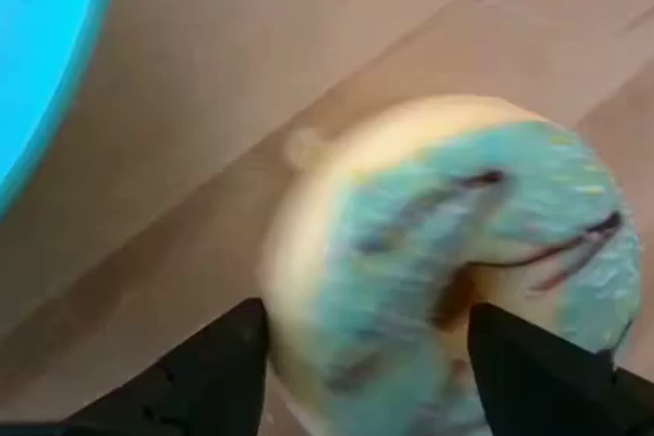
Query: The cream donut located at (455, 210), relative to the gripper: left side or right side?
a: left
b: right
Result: b
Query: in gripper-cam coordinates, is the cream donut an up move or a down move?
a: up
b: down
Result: a
